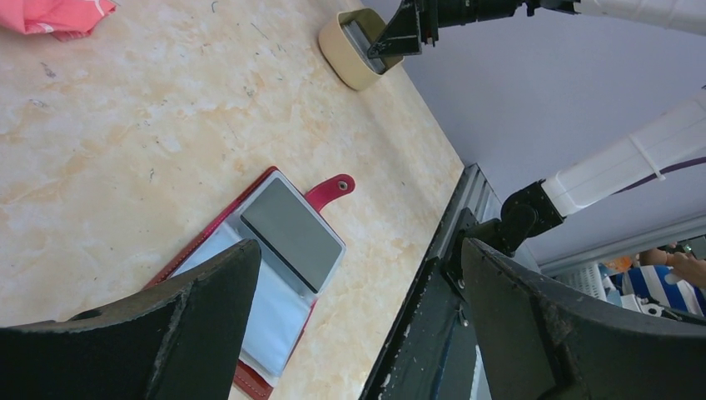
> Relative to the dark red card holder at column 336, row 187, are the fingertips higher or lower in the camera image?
In the camera image, the fingertips appear lower than the dark red card holder at column 336, row 187.
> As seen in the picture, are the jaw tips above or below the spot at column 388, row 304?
In the picture, the jaw tips are above the spot at column 388, row 304.
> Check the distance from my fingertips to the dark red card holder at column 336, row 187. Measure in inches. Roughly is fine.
Around 7in, I'd say.
